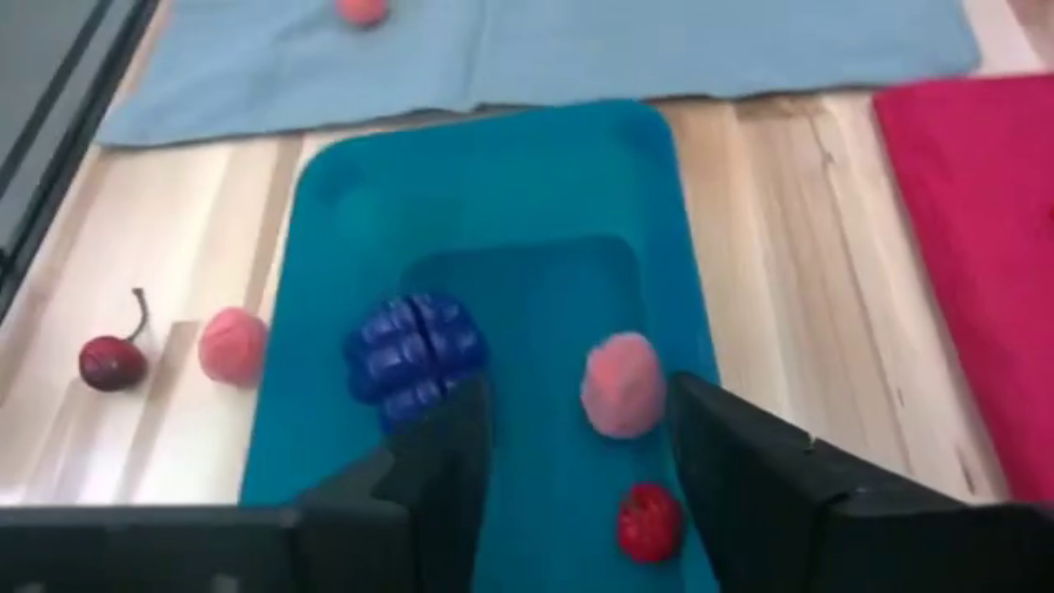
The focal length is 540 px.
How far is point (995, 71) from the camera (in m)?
0.233
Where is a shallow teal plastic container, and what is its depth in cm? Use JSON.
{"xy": [514, 211], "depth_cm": 21.6}
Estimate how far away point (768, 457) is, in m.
0.069
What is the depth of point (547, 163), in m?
0.194
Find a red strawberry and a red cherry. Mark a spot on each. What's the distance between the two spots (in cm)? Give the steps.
Red strawberry: pixel (649, 509), depth ~ 16.8 cm
Red cherry: pixel (111, 361), depth ~ 22.4 cm
Difference in the image plane ~ 21.8 cm
Depth difference = 22.4 - 16.8 = 5.6 cm
Straight-line distance = sqrt(difference in the image plane**2 + depth difference**2) = sqrt(21.8**2 + 5.6**2) = 22.5 cm
